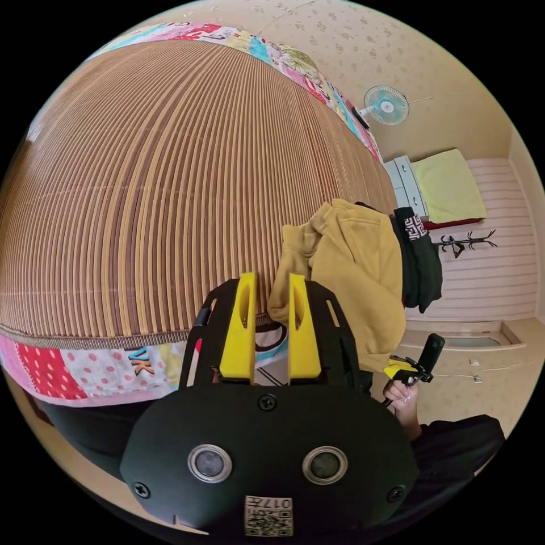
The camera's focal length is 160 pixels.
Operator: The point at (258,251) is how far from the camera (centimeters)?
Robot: 22.6
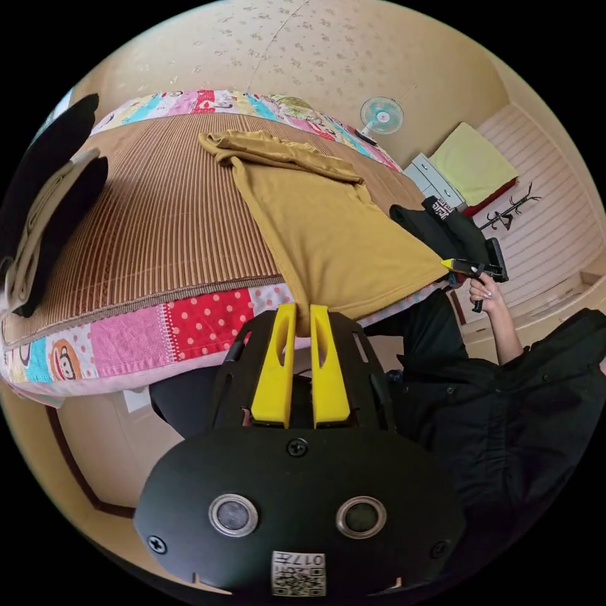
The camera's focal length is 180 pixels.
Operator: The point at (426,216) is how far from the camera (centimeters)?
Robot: 70.4
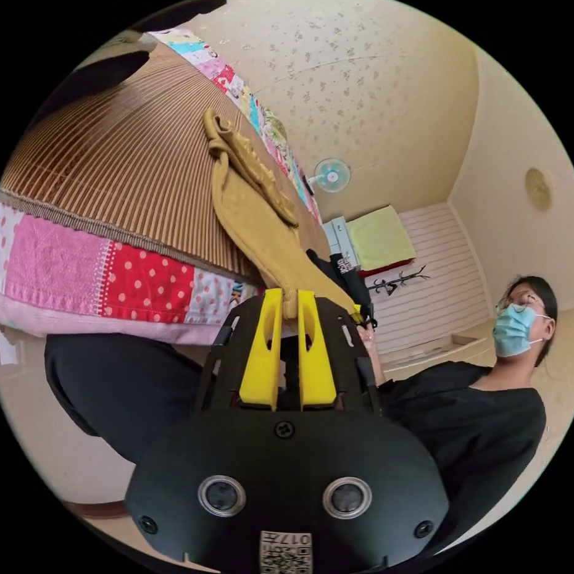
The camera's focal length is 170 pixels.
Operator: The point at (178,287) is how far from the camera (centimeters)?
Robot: 23.9
